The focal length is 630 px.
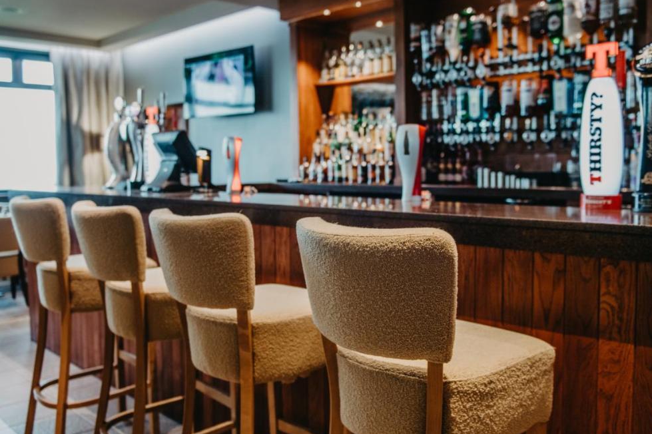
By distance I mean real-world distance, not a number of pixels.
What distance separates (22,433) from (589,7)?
3.76 meters

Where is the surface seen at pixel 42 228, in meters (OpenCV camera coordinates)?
(-1.09, 0.04, 2.46)

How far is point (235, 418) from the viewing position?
2282 mm

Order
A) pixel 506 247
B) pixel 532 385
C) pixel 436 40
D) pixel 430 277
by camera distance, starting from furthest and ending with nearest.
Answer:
pixel 436 40, pixel 506 247, pixel 532 385, pixel 430 277

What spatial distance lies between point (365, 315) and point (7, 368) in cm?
340

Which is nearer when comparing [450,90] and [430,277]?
[430,277]

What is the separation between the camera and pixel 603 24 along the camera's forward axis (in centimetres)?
372

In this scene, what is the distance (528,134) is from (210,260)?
3119 mm

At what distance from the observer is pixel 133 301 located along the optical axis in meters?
2.07

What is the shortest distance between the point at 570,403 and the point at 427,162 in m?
3.37

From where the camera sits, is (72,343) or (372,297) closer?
(372,297)

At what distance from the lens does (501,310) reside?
5.47 ft

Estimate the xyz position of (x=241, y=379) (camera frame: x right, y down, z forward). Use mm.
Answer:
(-221, 425, 1669)

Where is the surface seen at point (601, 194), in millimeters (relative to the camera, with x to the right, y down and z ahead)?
(776, -65, 1761)

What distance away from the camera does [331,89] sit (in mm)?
5761

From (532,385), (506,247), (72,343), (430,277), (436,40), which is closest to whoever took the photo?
(430,277)

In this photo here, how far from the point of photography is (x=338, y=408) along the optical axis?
1.41 meters

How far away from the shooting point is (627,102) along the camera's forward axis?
3652 mm

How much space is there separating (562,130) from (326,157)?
6.93ft

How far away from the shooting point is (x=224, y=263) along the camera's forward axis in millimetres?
1588

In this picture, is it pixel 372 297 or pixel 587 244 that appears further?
pixel 587 244

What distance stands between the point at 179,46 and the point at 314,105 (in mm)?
2801

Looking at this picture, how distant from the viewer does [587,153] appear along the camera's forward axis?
1.75 metres
